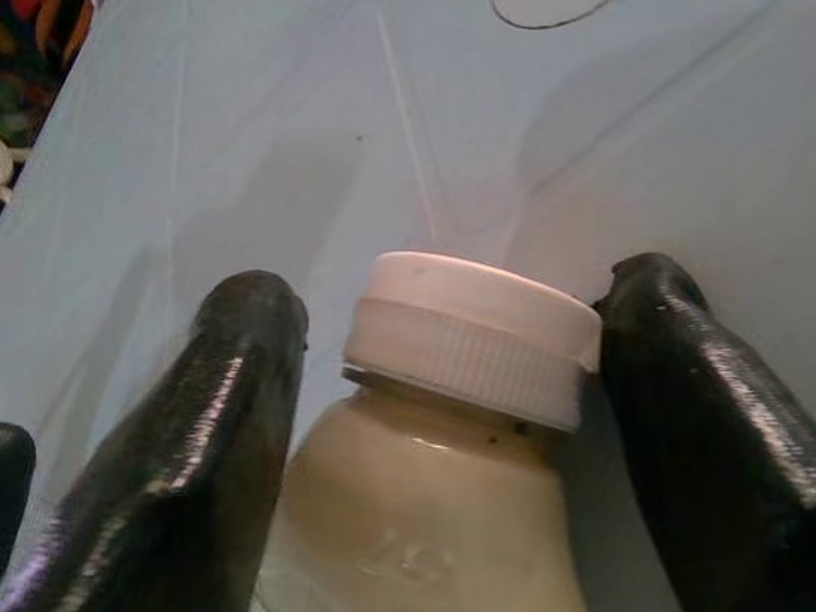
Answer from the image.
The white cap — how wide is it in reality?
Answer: 1.9 centimeters
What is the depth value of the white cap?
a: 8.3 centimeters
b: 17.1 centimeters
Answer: a
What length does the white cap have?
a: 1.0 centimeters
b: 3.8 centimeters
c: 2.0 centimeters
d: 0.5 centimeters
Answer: b
